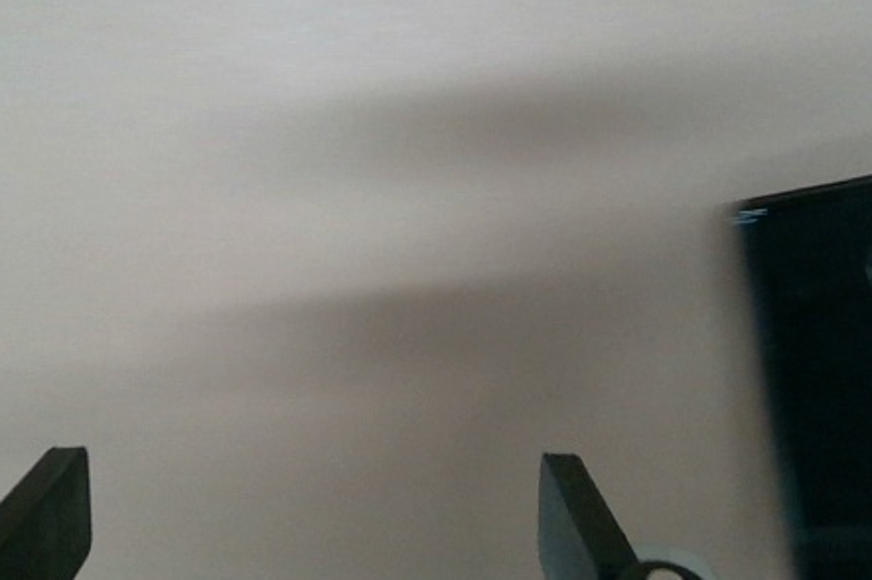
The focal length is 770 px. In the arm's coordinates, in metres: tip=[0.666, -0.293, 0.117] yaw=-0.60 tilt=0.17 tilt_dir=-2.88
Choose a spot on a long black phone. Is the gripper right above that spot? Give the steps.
Long black phone: pixel (857, 265)
Where the gripper would land: (374, 273)
Error right in the picture ≈ 0.166 m
Error up in the picture ≈ 0.009 m
Picture right, in the arm's axes = (cos(yaw), sin(yaw)) = (cos(-0.60), sin(-0.60)) = (0.825, -0.565)
Picture up, in the arm's axes = (-sin(yaw), cos(yaw)) = (0.565, 0.825)
Move = error right × picture right + error up × picture up = 0.166 × (0.825, -0.565) + 0.009 × (0.565, 0.825) = (0.142, -0.086) m
New position = tip + move = (0.666, -0.293) + (0.142, -0.086) = (0.808, -0.379) m
Length of the move = √(0.142² + (-0.086)²) = 0.166 m
Lined up (within 0.02 m)? 0.166 ≥ 0.02, so no
